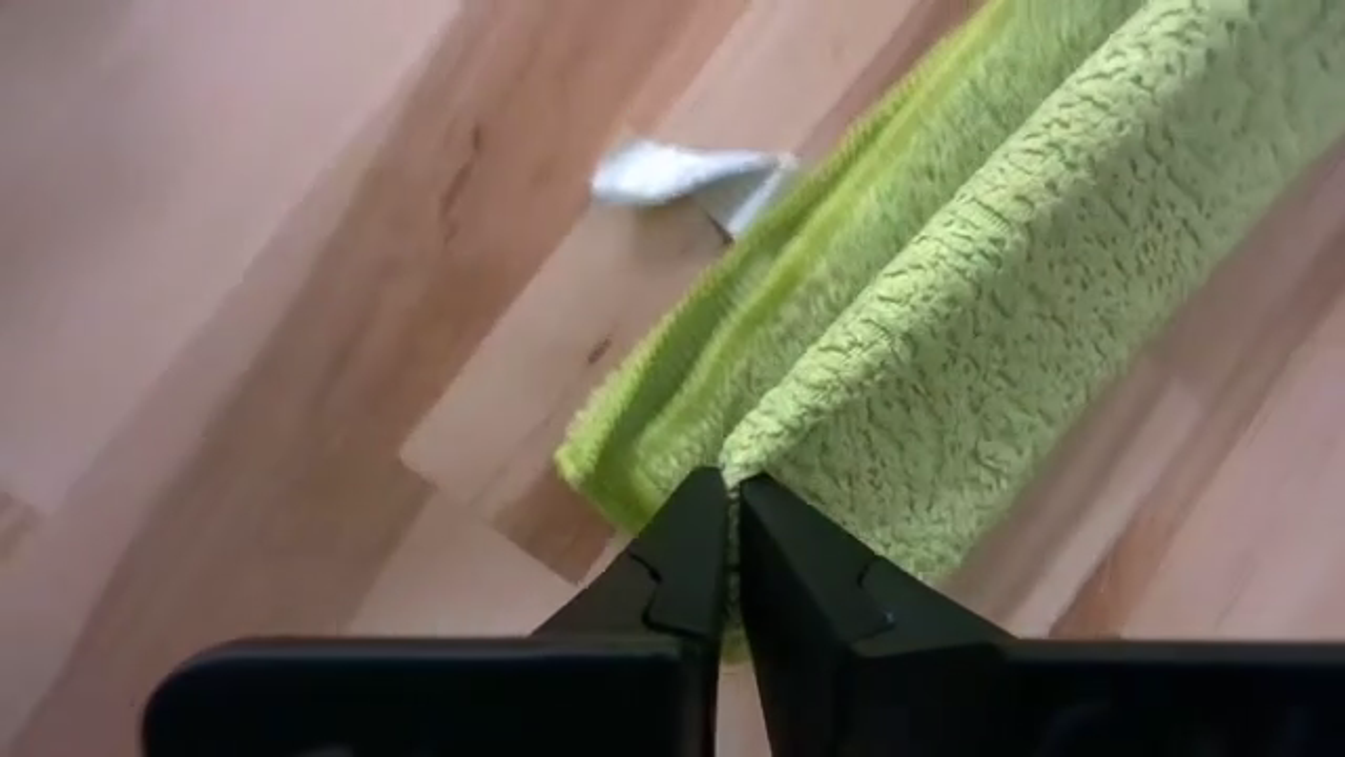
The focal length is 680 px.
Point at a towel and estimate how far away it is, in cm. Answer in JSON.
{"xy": [879, 360], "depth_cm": 11.1}
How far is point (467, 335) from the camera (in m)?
0.134
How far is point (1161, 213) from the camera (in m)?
0.123
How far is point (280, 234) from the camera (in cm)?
13.0
